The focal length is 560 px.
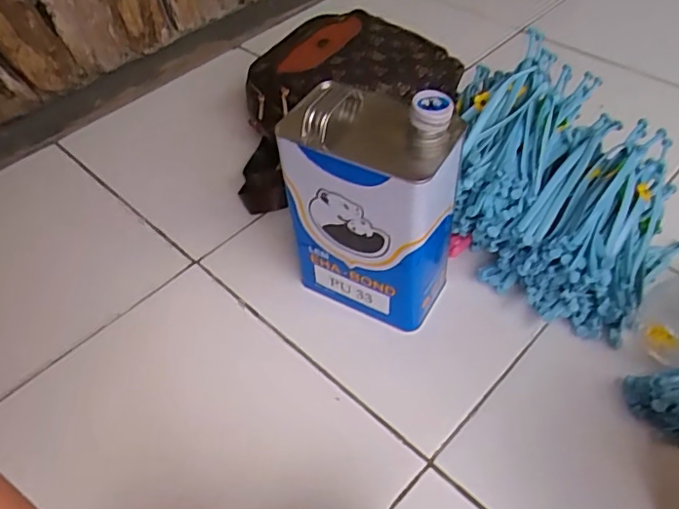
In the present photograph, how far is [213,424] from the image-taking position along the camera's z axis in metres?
0.625

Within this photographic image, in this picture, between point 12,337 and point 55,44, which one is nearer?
point 12,337

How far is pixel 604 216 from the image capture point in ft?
2.061

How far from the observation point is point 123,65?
3.089ft

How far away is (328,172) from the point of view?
538 mm

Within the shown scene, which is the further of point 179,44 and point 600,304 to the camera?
point 179,44

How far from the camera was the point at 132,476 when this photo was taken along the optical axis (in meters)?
0.598

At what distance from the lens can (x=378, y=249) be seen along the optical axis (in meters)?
0.581

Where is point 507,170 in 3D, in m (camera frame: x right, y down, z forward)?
(0.192, -0.096, 0.641)

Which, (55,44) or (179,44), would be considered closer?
(55,44)

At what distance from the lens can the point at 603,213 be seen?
625 millimetres

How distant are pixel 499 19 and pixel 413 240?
85.8 centimetres

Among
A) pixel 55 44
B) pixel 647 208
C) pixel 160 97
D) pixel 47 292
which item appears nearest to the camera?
pixel 647 208

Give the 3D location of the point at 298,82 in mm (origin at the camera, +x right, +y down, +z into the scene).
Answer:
(-57, -235, 768)

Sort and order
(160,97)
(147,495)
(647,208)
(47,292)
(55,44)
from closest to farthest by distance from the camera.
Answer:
(147,495) < (647,208) < (47,292) < (55,44) < (160,97)

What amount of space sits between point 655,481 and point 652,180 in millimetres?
333

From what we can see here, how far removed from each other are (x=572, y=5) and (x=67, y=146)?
98.8 centimetres

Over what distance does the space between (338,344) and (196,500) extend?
23.2 centimetres

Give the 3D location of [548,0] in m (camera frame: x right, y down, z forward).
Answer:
(0.426, -0.518, 1.146)

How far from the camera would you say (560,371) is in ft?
2.047

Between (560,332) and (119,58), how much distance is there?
799mm

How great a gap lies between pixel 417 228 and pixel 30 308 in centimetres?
51.5

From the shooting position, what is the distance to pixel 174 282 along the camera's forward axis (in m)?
0.730
